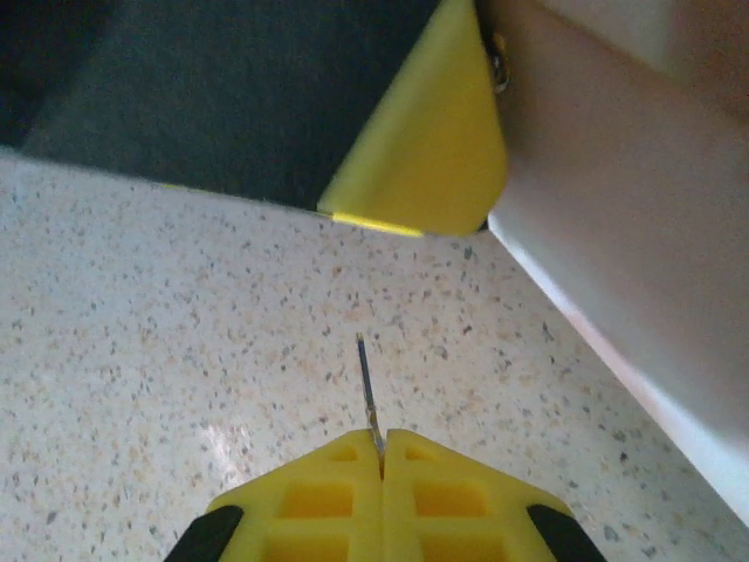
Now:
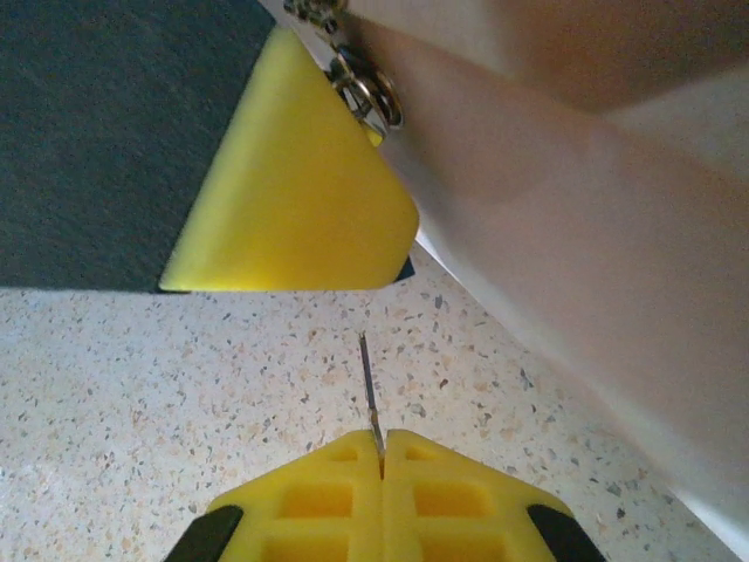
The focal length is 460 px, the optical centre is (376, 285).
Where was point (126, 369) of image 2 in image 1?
[135, 287]
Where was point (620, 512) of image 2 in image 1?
[623, 456]
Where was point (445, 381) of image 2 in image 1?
[469, 327]
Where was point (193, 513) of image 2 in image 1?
[205, 431]
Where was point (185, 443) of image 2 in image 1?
[198, 364]
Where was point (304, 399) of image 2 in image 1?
[326, 332]
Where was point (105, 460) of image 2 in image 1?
[111, 374]
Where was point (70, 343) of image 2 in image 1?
[71, 256]
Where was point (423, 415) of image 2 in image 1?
[445, 357]
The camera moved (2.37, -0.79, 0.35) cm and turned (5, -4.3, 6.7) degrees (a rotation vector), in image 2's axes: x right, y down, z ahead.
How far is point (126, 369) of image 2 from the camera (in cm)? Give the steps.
Same point in image 1: (135, 287)
Lens distortion: small
Corrected for the turn = (135, 287) rotated by (-5, 4.3, -6.7) degrees = (180, 352)
Disparity in x = 180 - 126 = 54 px
Pixels from centre = 180 - 376 = -196 px
Depth = (focal length * move right - pixels from centre * move ahead) / disparity = (460 * 2.37 - (-196) * 0.35) / 54 = (1090.2 - (-68.6)) / 54 = 1158.8 / 54 = 21.5 cm
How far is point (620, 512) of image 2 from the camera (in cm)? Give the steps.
Same point in image 1: (623, 456)
Lens distortion: small
Corrected for the turn = (623, 456) rotated by (-5, 4.3, -6.7) degrees = (702, 478)
Disparity in x = 702 - 620 = 82 px
Pixels from centre = 702 - 376 = 326 px
Depth = (focal length * move right - pixels from centre * move ahead) / disparity = (460 * 2.37 - 326 * 0.35) / 82 = (1090.2 - 114.1) / 82 = 976.1 / 82 = 11.9 cm
